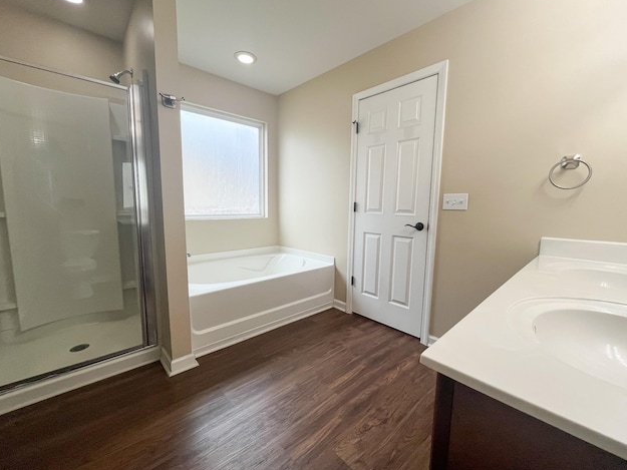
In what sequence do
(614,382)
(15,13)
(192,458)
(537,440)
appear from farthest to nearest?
1. (15,13)
2. (192,458)
3. (614,382)
4. (537,440)

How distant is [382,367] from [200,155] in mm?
2605

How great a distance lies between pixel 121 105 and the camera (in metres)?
1.87

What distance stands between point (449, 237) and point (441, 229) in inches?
2.9

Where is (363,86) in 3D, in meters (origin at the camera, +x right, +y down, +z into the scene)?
(0.44, -1.30, 2.21)

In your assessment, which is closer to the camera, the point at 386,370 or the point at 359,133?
the point at 386,370

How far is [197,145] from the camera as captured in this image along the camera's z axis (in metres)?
2.67

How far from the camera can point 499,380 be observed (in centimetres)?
42

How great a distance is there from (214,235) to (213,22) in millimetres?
1858

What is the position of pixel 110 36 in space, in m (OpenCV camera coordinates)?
(-1.76, -1.73, 2.20)

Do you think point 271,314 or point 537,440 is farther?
point 271,314

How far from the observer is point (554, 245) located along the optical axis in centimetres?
138

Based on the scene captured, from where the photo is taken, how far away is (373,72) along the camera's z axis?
6.99 ft

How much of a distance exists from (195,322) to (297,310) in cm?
91

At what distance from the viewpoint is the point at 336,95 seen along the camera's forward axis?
2.44 meters

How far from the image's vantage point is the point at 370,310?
2367mm

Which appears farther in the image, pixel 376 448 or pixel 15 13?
pixel 15 13

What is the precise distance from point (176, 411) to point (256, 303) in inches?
34.4

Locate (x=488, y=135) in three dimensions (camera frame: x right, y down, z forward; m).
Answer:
(1.11, -0.63, 1.60)

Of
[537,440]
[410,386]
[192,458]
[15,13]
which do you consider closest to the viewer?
[537,440]

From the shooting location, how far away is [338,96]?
2.43 m

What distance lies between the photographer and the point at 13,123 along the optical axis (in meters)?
1.72

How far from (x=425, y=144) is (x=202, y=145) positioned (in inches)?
86.6
